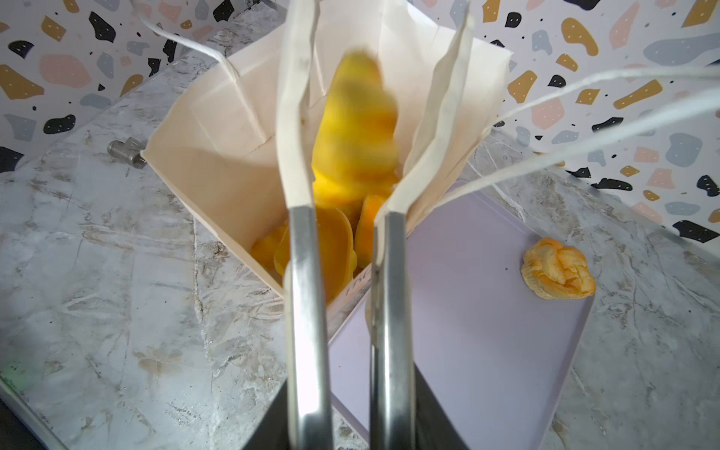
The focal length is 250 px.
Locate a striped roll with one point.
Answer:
(354, 116)

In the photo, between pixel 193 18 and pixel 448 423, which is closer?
pixel 448 423

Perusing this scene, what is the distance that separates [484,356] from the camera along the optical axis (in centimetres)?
34.7

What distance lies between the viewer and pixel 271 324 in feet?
1.119

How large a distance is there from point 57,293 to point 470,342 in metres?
0.558

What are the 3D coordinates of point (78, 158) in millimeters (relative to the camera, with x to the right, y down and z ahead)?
(-445, -97, 406)

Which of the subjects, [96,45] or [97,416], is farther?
[96,45]

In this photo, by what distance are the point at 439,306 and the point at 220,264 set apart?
32.2cm

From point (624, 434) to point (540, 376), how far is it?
120mm

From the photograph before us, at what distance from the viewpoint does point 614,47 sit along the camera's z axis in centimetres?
35.7

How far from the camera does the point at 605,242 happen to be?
0.436 metres

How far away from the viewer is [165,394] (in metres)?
0.303

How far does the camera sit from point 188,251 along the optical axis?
367mm

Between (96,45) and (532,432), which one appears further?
(96,45)

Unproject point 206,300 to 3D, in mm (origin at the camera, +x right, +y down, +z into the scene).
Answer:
(-203, 99, 345)

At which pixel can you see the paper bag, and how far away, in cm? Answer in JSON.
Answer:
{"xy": [203, 156], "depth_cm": 15.5}

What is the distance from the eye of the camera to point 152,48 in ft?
1.713

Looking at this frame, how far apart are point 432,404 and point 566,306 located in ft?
1.444

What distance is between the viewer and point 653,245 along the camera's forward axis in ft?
1.452
